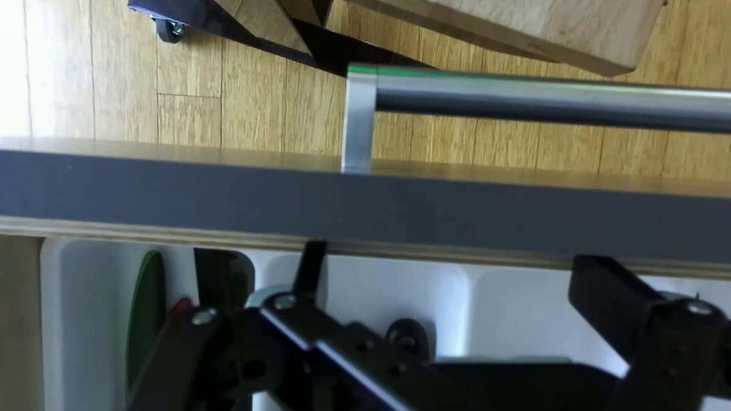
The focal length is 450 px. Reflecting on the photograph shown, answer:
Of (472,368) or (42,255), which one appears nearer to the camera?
(472,368)

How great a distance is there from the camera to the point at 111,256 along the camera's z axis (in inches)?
9.00

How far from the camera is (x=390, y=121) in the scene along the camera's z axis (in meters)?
1.032

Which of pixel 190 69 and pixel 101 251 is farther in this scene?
pixel 190 69

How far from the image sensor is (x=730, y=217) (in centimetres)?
13.2

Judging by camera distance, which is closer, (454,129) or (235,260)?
(235,260)

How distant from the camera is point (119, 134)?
1013mm

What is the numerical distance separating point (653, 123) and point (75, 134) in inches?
44.81

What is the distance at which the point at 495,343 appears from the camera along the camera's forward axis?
0.704ft

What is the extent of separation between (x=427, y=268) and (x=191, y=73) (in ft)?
3.068

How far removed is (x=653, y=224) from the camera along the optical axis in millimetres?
132

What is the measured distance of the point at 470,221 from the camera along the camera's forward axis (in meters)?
0.131

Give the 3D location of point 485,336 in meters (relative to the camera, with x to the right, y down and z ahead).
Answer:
(0.057, 0.062, 0.214)

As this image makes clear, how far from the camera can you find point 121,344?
24.1 cm

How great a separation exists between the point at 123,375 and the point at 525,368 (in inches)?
9.14

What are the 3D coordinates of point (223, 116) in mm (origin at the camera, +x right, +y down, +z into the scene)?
(-320, -201, 1013)

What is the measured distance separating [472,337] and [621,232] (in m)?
0.101

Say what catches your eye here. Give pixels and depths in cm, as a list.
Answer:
- metal bar handle [557,102]: 17.4 cm
- white divided tray [82,330]: 21.7 cm
